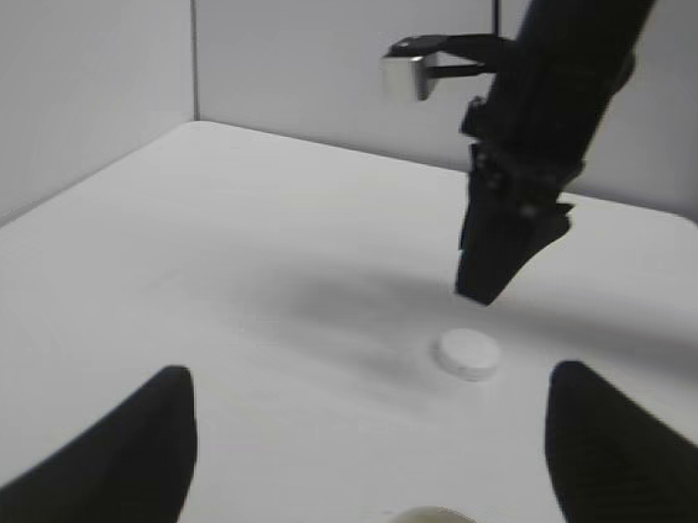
The distance from the camera to the spot at pixel (43, 10) comes out to 19.9 inches.
Comparing the spot at pixel (345, 514) and the spot at pixel (74, 239), the more distant object is the spot at pixel (74, 239).
Judging by eye, the spot at pixel (284, 67) is 27.5 inches from the camera.
As the crow flies, the spot at pixel (284, 67) to the spot at pixel (43, 10) is 10.4 inches.
Measured from the camera, the spot at pixel (99, 237) is 19.1 inches away.
